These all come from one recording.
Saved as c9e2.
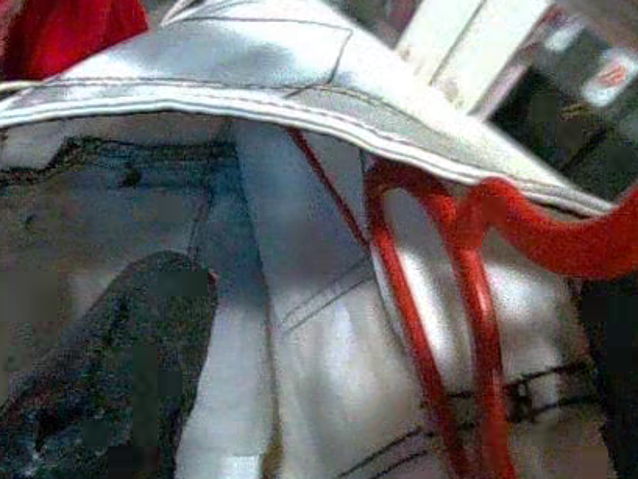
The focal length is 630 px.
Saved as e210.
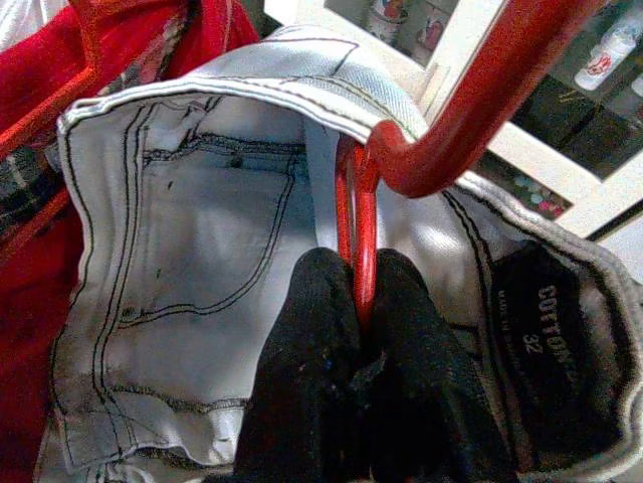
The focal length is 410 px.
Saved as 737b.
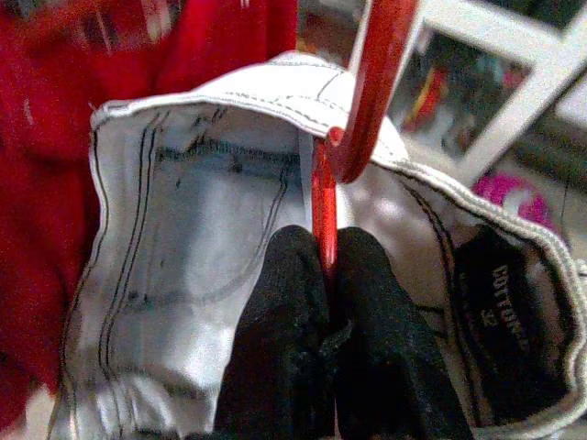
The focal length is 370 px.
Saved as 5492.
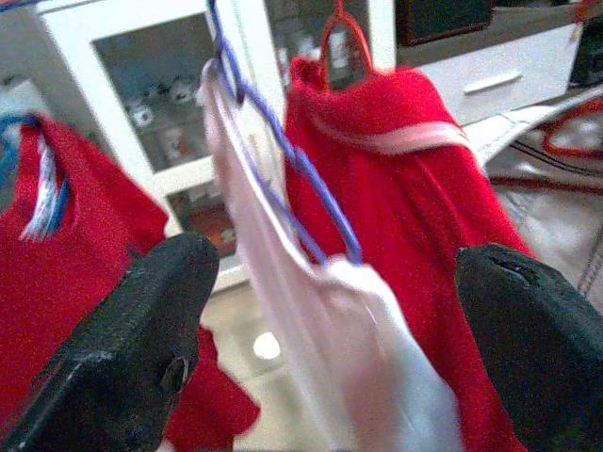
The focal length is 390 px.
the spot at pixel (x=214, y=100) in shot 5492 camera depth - 9.4 inches.
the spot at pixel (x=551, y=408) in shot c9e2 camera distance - 3.8 inches.
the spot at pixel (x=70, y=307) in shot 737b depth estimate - 8.0 inches.
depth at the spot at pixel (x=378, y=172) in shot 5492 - 8.1 inches.
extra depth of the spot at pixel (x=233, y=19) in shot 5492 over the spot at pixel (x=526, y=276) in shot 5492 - 27.7 inches.
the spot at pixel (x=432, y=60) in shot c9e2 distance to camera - 30.6 inches.
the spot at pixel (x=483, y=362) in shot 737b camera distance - 3.7 inches.
